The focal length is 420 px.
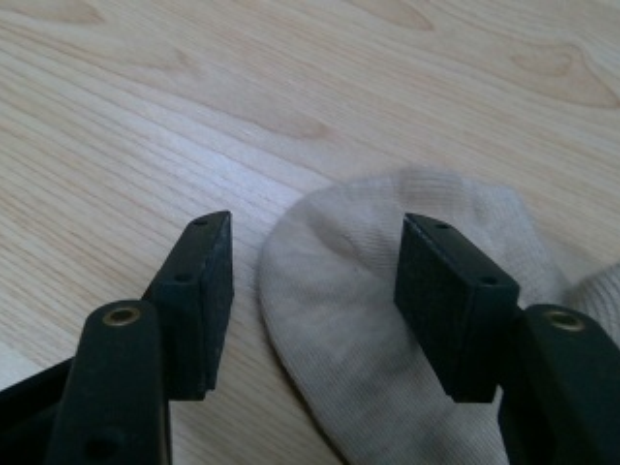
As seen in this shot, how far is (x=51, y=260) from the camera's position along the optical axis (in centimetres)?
10.6

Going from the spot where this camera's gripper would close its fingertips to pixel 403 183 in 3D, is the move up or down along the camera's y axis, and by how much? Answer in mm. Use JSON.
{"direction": "up", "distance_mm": 21}

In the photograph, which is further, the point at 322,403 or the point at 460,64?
the point at 460,64

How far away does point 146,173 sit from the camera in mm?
117

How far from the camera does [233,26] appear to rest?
13.8 centimetres

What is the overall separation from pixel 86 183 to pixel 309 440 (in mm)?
90

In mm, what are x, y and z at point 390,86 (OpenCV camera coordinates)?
(26, -47, 137)

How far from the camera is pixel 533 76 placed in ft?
0.477

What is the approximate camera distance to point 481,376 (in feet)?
0.249

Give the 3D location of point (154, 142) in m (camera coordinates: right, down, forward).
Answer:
(-0.046, -0.026, 0.120)

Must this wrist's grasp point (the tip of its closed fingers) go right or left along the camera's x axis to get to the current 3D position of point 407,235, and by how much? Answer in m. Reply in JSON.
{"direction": "right", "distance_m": 0.019}

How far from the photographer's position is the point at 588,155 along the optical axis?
0.449 ft

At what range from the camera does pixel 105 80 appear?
12.6 cm

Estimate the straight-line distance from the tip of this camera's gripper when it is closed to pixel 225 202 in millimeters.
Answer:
29

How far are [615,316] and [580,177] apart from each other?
0.206 feet

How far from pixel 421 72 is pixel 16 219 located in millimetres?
130

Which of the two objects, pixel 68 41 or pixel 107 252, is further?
pixel 68 41

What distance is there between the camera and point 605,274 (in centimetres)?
9.7

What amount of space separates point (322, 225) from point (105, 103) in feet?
0.246

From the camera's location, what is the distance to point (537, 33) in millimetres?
152

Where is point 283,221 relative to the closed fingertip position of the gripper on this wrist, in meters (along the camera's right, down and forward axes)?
(-0.009, -0.009, 0.004)

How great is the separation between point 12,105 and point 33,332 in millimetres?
69

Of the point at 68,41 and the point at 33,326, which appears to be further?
the point at 68,41

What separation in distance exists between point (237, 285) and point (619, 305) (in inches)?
3.33

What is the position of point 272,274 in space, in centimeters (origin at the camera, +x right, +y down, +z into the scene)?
(-1.0, 1.1, 11.0)
